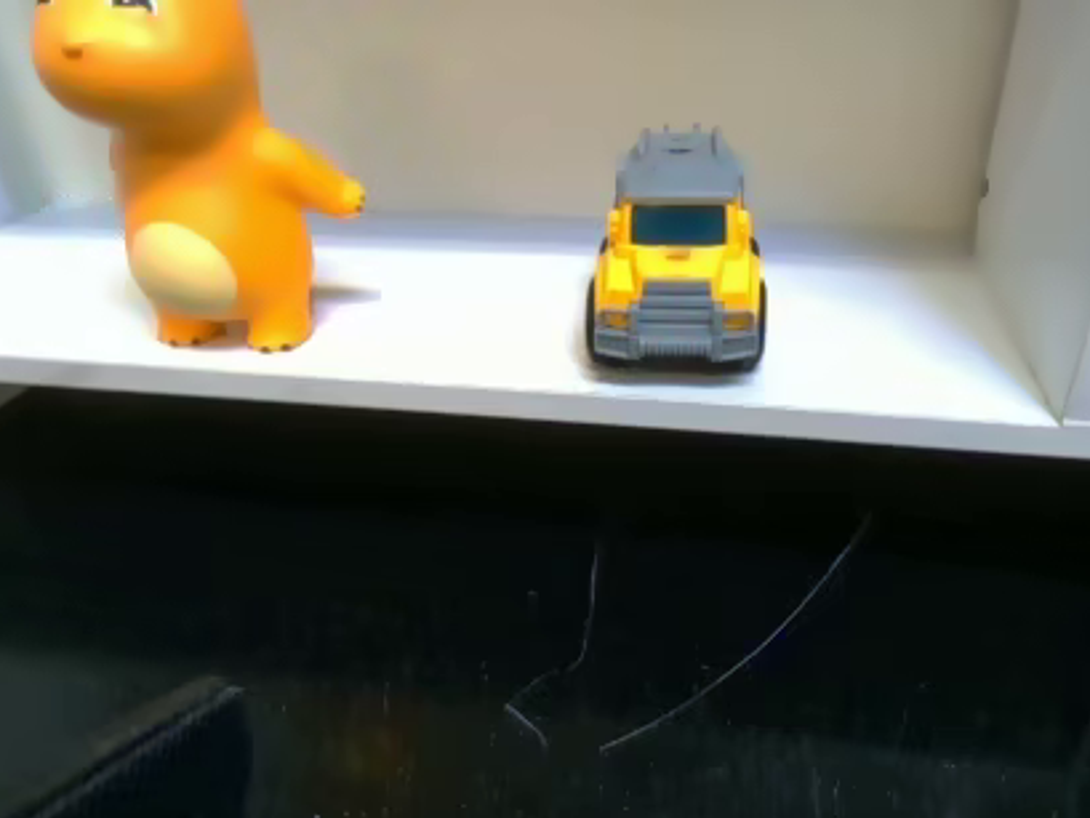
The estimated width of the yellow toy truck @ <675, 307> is 5.3 centimeters.
